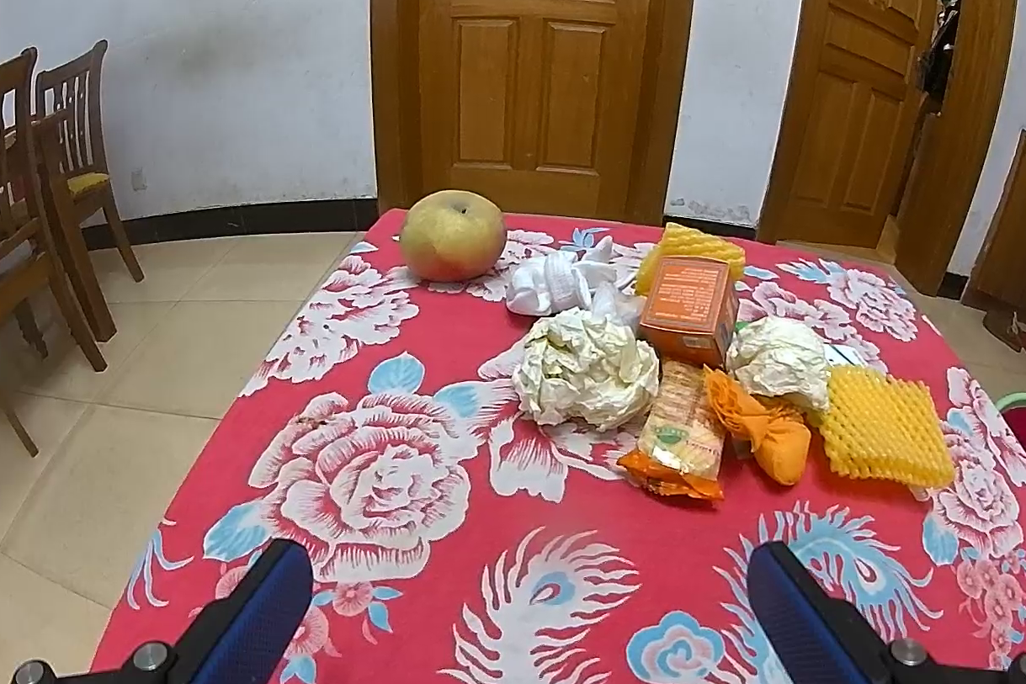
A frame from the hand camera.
What gripper opening do I need for the apple at [453, 235] in centimeters? Round it. Leave out the unit. -> 7
What's the range from the camera to the orange box at [691, 307] in centimeters? Round it. Leave out the unit. -> 27
What's the camera depth reading for the apple at [453, 235] in centimeters? Round it. Leave out the unit. -> 33
